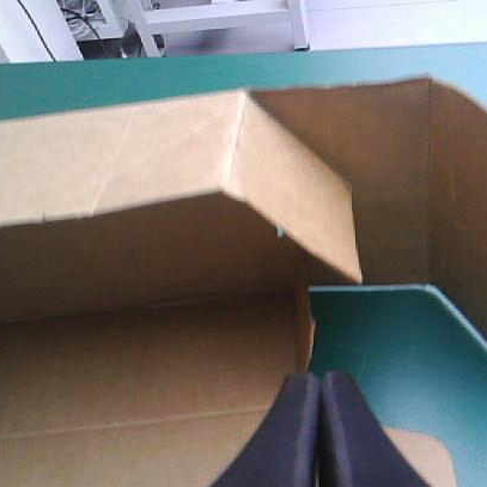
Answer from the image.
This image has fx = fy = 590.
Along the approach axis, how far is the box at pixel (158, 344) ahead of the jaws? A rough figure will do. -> 0.29 meters
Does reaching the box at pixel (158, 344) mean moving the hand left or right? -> Left
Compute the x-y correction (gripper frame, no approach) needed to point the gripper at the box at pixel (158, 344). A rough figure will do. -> Left: 0.12 meters / down: 0.14 meters
